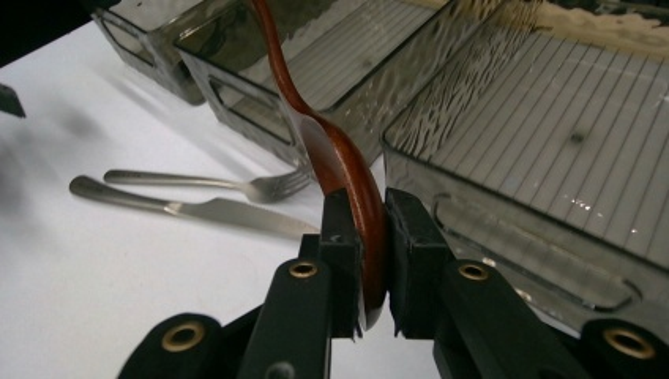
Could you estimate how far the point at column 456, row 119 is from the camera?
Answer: The depth is 25.1 cm.
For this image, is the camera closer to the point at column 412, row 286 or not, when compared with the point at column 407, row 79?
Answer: Yes.
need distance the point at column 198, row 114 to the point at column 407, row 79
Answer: It's about 19.6 cm.
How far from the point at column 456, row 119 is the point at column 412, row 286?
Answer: I'd say 20.8 cm.
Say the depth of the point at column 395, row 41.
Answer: It's 33.5 cm away.
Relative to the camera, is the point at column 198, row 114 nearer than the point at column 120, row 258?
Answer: No.
